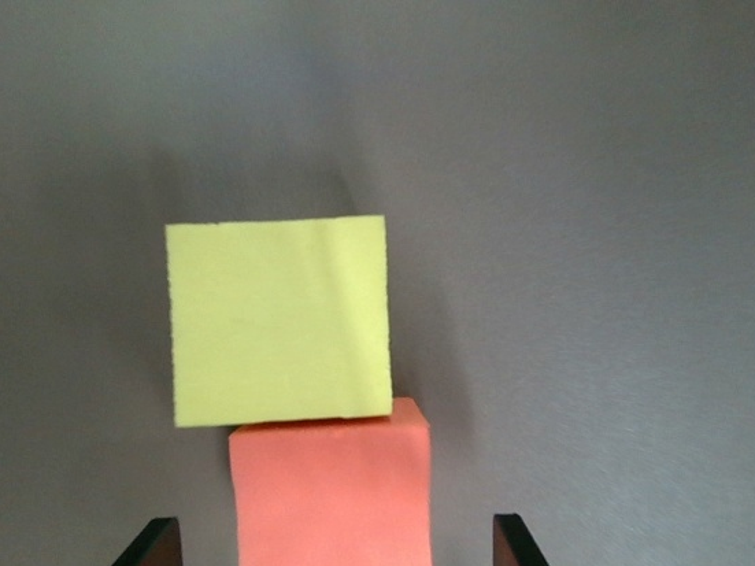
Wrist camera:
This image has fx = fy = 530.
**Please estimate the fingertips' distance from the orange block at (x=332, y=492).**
0.8 in

